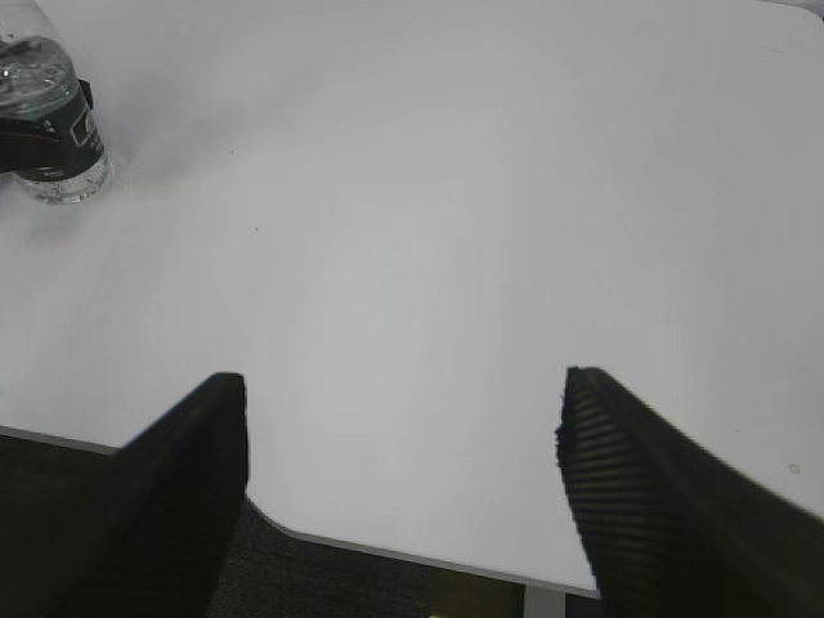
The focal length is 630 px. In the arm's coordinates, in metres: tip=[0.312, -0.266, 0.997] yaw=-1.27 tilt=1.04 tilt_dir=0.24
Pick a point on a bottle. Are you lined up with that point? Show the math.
Bottle: pixel (52, 121)
Spot straight below the gripper: (351, 610)
Gap right in the picture ≈ -0.196 m
Gap up in the picture ≈ 0.263 m
Picture right, in the arm's axes = (cos(yaw), sin(yaw)) = (cos(-1.27), sin(-1.27)) = (0.296, -0.955)
Picture up, in the arm's axes = (-sin(yaw), cos(yaw)) = (0.955, 0.296)
Move = gap right * picture right + gap up * picture up = -0.196 * (0.296, -0.955) + 0.263 * (0.955, 0.296) = (0.193, 0.265) m
Target = tip + move = (0.312, -0.266) + (0.193, 0.265) = (0.505, -0.001) m
Length of the move = sqrt(0.193^2 + 0.265^2) = 0.328 m
Lined up (within 0.02 m)? 0.328 >= 0.02, so no
